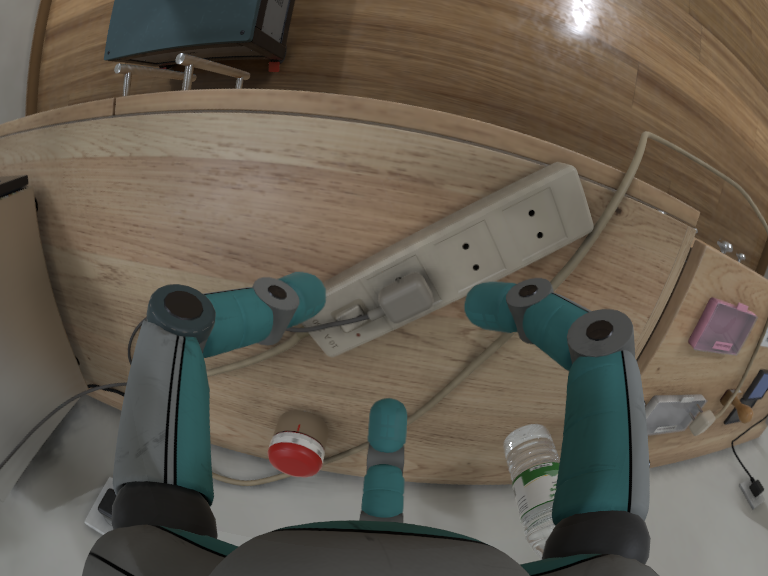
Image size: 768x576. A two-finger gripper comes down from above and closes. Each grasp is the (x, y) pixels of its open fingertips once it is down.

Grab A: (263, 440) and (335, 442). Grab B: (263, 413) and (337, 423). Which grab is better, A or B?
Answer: A

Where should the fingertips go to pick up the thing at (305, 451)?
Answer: [[264, 432], [334, 452]]

